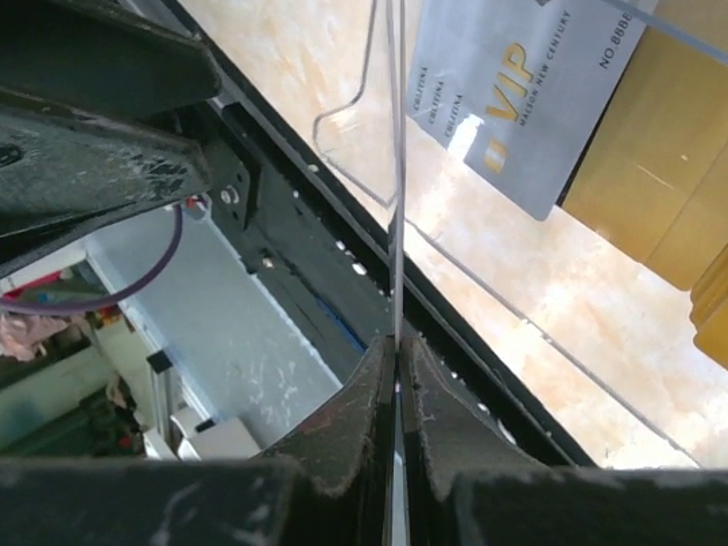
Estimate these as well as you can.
how far away is the surface at 588,246 from the camera in this shot
Tell me briefly.

Roughly 8.5 in from the viewpoint.

Measure the surface at 638,16 to the surface at 189,41, straight line. Tell me briefly.

Approximately 4.4 in.

How far off is the surface at 8,429 from whoever took this picture? Tell me briefly.

193.0 in or so.

